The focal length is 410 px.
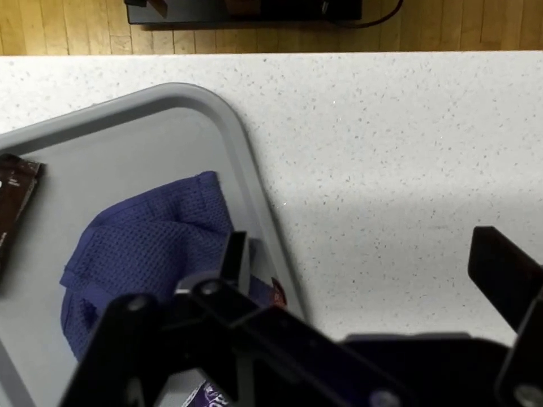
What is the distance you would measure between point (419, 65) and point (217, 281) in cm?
31.6

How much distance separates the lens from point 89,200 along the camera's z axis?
1.237 ft

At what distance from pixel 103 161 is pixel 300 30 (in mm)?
971

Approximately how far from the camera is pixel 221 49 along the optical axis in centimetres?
120.0

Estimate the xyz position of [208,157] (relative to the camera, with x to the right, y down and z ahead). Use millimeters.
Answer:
(-56, -41, 371)

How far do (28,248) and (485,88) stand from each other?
439 mm

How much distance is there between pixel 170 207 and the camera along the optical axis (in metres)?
0.369

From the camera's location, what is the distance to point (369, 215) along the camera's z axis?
38.8 cm

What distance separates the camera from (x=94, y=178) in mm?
373

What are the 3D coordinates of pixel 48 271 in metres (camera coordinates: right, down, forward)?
(-0.208, 0.063, 0.391)

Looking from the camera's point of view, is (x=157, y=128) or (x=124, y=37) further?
(x=124, y=37)

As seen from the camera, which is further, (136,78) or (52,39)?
(52,39)

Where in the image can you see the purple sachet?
[207,396]

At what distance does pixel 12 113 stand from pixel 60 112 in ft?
0.131

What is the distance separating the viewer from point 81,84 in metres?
0.356

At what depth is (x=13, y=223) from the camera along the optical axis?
359 millimetres

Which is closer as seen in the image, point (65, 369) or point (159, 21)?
point (65, 369)

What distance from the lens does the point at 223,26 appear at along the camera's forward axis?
1.156 meters
